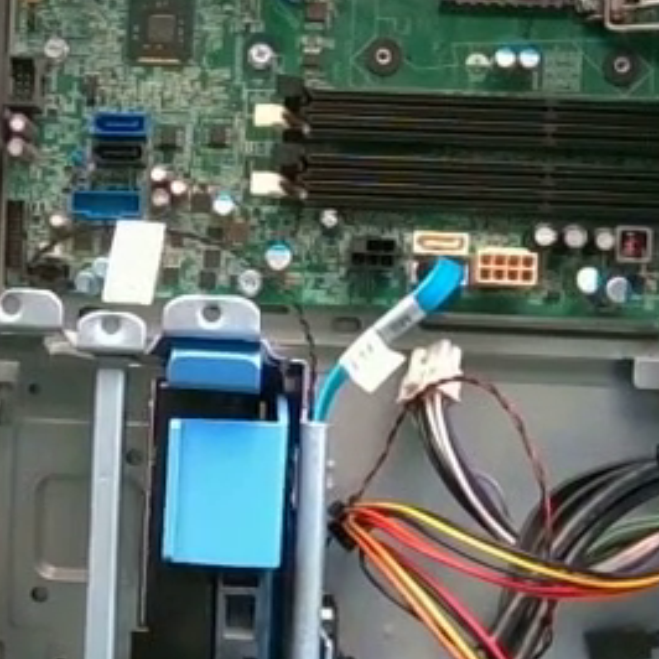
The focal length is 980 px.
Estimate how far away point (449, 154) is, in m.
0.306
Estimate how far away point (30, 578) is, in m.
0.331
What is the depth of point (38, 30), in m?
0.313
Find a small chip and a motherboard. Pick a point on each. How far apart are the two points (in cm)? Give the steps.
Small chip: at (157, 16), depth ≈ 31.0 cm
Motherboard: at (323, 40), depth ≈ 30.9 cm
Gap in the image plane ≈ 5.3 cm
Depth gap = 31.0 − 30.9 = 0.1 cm
Straight-line distance = √(gap in the image plane² + depth gap²) = √(5.3² + 0.1²) = 5.3 cm
